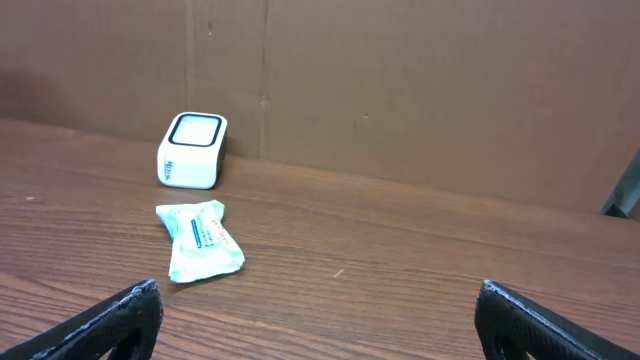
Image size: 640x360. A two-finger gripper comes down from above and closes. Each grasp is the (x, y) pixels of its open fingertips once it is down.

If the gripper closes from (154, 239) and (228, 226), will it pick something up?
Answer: Yes

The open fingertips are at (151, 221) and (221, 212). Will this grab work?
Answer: No

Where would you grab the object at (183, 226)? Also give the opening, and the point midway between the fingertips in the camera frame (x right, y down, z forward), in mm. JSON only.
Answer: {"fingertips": [[159, 250], [233, 229]], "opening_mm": 88, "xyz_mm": [-141, 72, 386]}

